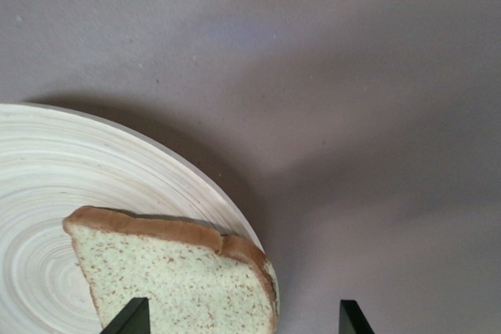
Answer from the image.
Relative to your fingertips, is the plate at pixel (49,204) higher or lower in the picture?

higher

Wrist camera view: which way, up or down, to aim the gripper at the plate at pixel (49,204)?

up

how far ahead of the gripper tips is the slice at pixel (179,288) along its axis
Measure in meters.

0.048

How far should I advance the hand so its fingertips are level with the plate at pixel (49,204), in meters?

0.062

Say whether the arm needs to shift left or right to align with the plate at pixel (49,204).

left

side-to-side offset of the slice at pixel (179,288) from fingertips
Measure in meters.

0.048 to the left

